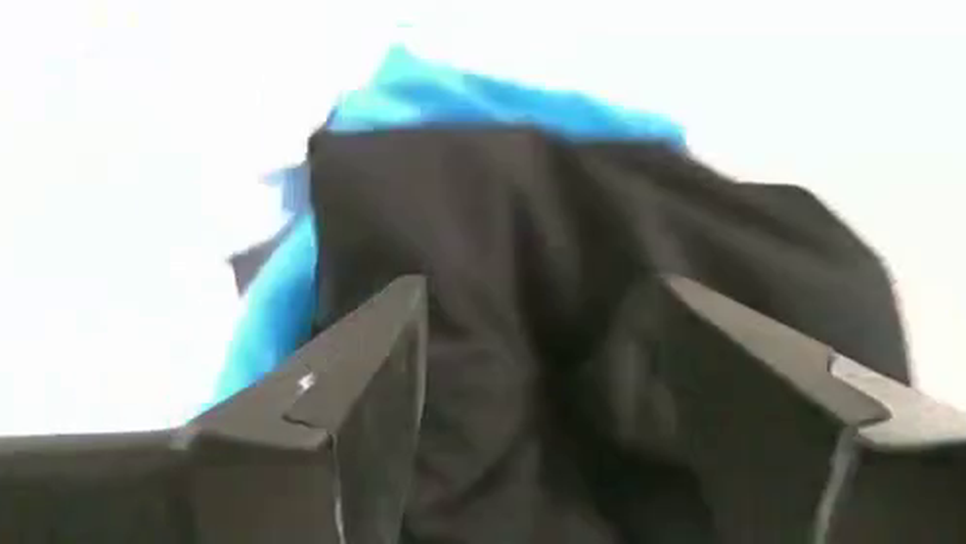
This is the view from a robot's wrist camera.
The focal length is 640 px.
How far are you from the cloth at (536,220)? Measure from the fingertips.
~66 mm
